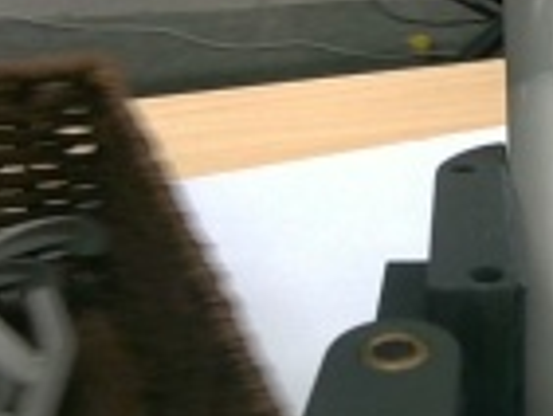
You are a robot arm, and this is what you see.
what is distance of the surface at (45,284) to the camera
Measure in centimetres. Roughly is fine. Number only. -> 38
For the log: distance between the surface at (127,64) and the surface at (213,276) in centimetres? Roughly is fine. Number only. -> 138
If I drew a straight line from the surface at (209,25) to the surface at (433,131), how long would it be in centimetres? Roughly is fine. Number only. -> 123
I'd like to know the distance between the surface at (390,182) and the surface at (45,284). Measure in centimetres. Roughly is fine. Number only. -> 21
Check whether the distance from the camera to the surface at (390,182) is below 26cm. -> nope
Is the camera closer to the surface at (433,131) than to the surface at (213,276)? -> nope
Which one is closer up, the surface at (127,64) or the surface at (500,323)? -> surface at (500,323)
